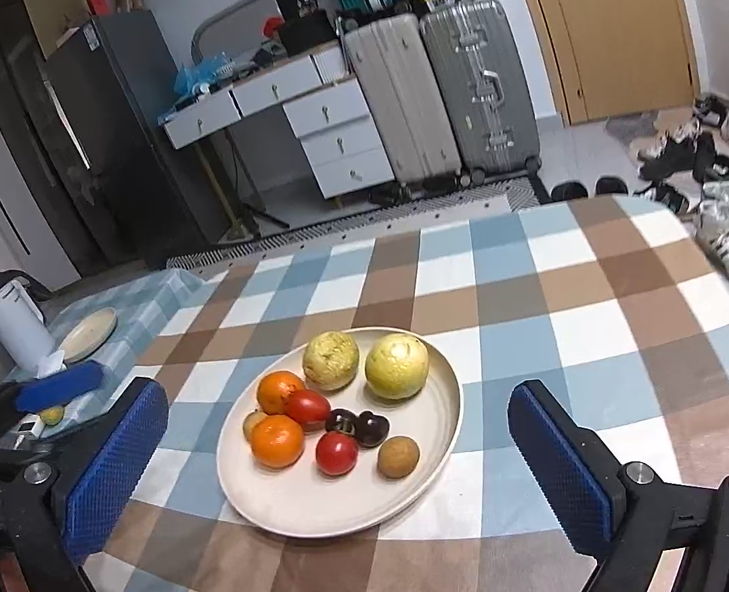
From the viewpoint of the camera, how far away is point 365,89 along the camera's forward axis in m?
1.534

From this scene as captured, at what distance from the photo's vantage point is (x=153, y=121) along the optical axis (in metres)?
1.775

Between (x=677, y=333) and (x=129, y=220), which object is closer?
(x=677, y=333)

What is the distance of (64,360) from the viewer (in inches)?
30.40

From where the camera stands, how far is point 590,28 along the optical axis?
1557mm

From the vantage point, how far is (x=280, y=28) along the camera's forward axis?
4.881 feet

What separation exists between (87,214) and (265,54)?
156.0cm

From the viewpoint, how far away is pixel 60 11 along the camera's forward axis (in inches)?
61.31

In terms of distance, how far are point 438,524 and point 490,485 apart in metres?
0.041

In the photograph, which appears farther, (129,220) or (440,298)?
(129,220)

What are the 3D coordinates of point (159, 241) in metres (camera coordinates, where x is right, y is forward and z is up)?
(-1.178, 2.171, 0.306)

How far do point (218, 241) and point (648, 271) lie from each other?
2158 mm

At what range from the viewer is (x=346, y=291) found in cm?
49.3

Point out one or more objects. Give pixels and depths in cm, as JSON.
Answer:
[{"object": "plate", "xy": [386, 496], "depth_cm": 25.7}]

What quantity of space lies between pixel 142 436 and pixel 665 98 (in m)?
2.604

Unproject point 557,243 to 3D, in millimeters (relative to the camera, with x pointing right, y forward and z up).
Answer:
(212, 417, 54)

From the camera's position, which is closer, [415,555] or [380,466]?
[415,555]

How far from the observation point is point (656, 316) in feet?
0.943
